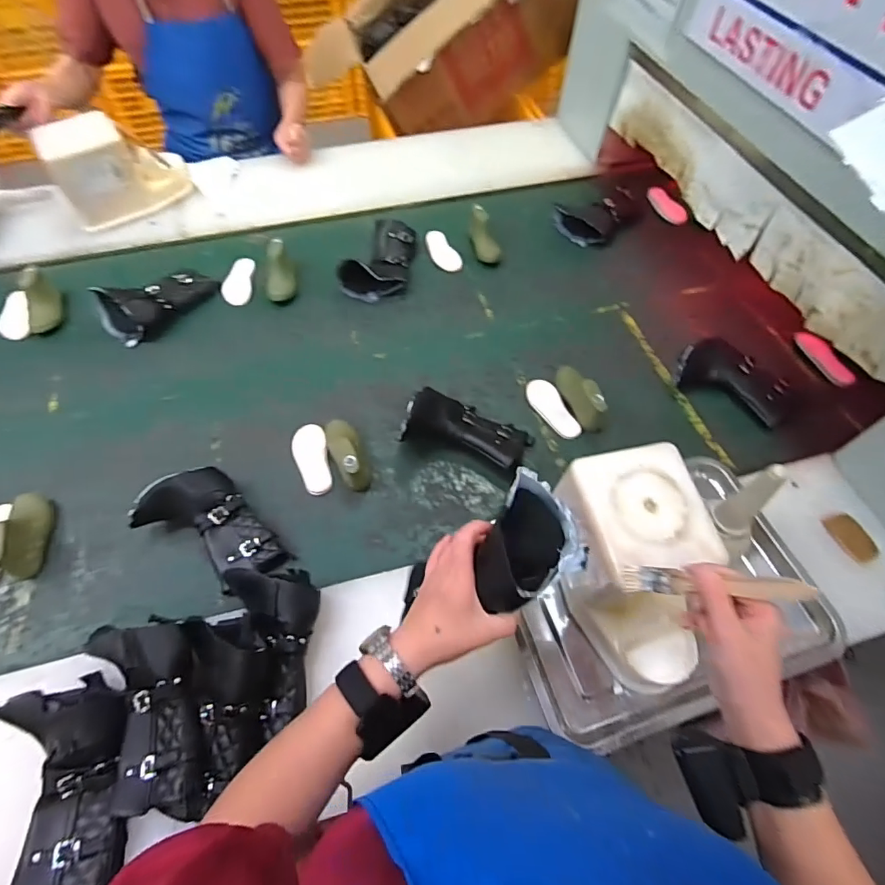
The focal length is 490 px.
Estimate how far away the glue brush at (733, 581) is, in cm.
40.8
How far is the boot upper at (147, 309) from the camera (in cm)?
96.5
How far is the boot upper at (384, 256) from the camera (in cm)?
103.0
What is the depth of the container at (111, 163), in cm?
102.6
